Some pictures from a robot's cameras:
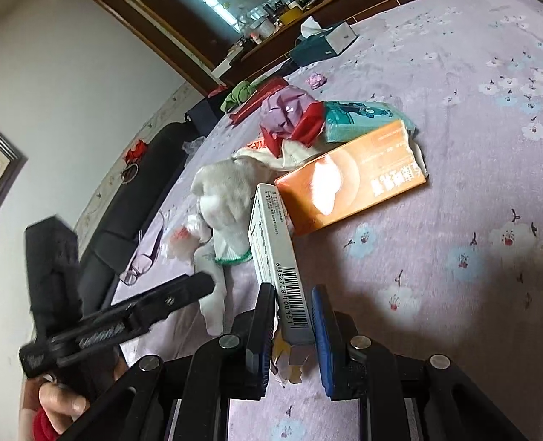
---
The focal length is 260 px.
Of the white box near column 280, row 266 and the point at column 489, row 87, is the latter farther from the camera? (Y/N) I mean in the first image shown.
Y
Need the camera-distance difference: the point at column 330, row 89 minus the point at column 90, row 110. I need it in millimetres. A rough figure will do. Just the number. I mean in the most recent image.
-952
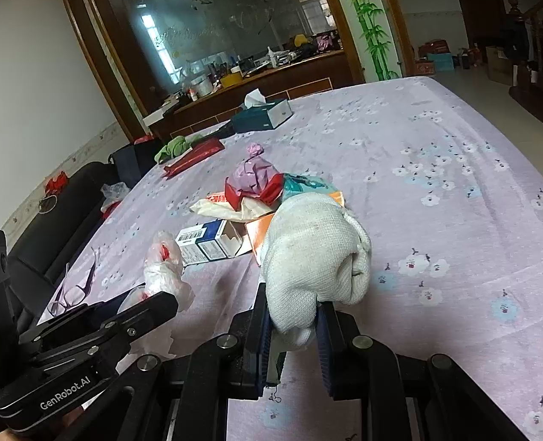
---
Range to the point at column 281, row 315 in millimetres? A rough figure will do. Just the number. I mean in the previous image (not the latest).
108
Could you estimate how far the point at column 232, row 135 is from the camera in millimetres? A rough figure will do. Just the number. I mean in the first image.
554
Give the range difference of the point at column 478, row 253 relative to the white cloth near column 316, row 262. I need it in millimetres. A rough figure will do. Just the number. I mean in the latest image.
66
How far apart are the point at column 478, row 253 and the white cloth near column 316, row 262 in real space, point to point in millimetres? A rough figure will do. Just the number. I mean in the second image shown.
168
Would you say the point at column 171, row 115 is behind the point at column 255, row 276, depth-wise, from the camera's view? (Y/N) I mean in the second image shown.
Y
